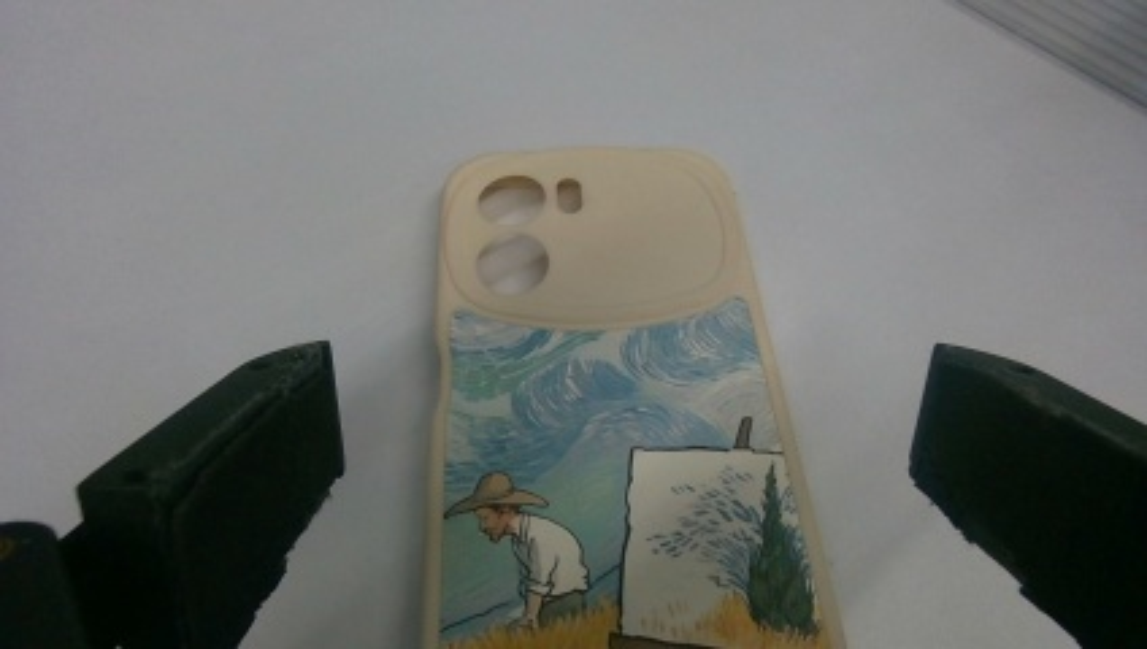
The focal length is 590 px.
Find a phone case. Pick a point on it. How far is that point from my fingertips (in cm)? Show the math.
Where the fingertips would meet: pixel (623, 363), depth ≈ 11.4 cm
Phone case: pixel (615, 447), depth ≈ 12.9 cm
Forward = object depth - fingertip depth = 12.9 - 11.4 = 1.5 cm
Right of the fingertips ≈ 0.0 cm
Down from the fingertips ≈ 1.9 cm
Total distance = sqrt(forward^2 + right^2 + down^2) = sqrt(1.5^2 + 0.0^2 + 1.9^2) = 2.4 cm
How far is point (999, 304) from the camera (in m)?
0.17
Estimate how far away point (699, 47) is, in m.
0.21
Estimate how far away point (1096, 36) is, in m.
0.22
